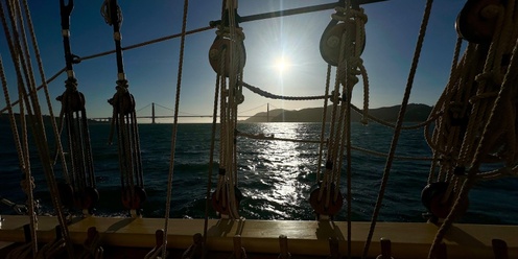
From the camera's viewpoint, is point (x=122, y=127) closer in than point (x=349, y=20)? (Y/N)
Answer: N
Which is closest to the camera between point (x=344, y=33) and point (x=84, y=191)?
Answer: point (x=344, y=33)
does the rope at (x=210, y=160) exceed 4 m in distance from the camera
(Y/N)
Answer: N
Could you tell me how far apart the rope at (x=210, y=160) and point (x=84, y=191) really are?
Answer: 1.20 m
